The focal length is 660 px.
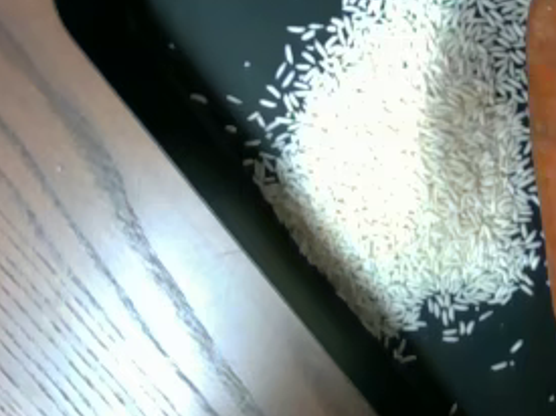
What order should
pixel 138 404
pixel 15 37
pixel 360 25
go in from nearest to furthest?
pixel 360 25 < pixel 15 37 < pixel 138 404

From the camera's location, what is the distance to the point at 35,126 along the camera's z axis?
27.3 centimetres

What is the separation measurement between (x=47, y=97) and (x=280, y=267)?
4.31 inches

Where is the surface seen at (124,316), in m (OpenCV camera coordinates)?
(-0.062, 0.045, 0.282)

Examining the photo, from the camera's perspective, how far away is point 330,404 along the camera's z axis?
27.7cm

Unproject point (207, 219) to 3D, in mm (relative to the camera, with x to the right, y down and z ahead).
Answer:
(-27, 5, 270)

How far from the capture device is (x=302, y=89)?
253mm

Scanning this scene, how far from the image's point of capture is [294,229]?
0.858 feet

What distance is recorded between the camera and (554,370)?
257 mm

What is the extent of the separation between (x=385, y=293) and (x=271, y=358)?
56mm

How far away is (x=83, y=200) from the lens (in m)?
0.28

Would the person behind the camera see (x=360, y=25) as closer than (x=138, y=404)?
Yes

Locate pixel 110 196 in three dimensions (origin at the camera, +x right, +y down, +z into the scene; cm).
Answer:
(-6.4, -0.4, 27.4)

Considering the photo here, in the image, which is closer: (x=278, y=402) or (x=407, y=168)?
(x=407, y=168)

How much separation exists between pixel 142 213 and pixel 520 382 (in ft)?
0.56

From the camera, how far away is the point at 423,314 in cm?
26.0

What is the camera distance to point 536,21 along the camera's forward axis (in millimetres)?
216

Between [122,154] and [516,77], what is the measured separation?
15.4 cm

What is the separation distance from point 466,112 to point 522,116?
0.86 inches

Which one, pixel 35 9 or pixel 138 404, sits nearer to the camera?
pixel 35 9

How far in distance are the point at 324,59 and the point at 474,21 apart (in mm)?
57

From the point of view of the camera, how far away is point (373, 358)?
0.26 metres

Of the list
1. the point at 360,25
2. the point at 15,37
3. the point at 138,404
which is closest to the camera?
the point at 360,25
